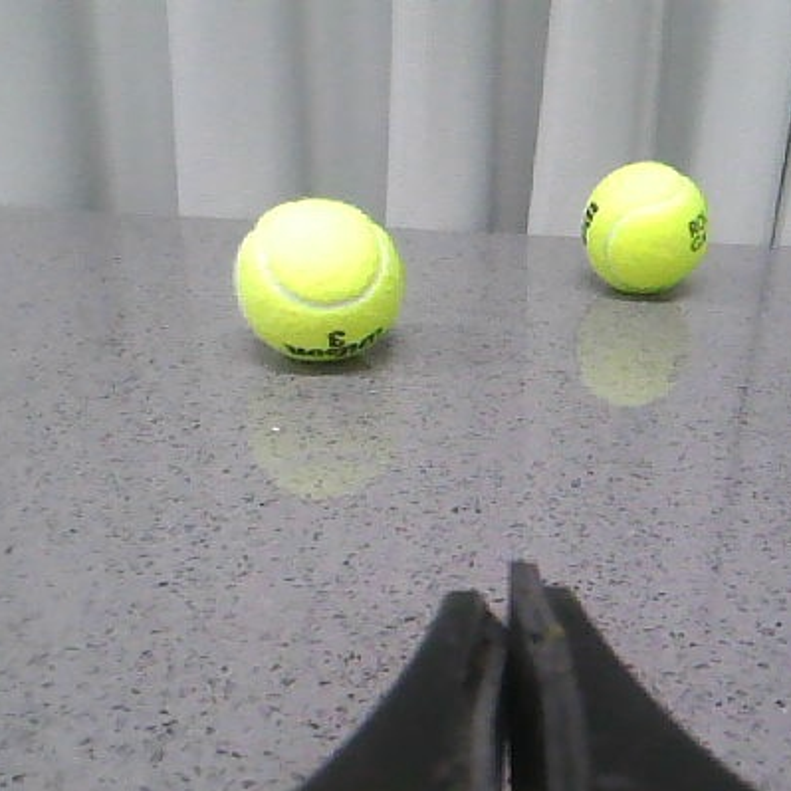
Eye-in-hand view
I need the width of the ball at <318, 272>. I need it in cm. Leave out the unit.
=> 6.7
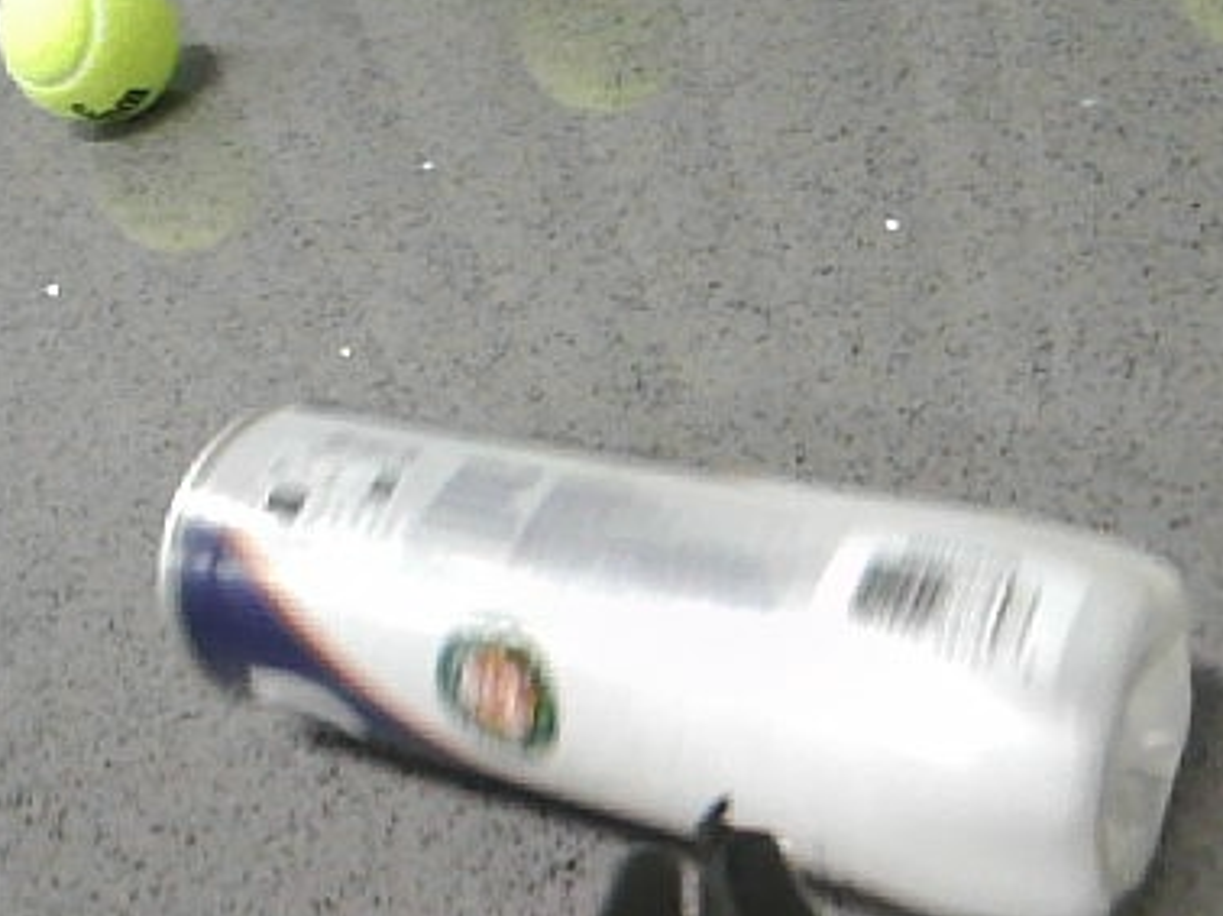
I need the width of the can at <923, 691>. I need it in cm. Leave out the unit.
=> 6.8
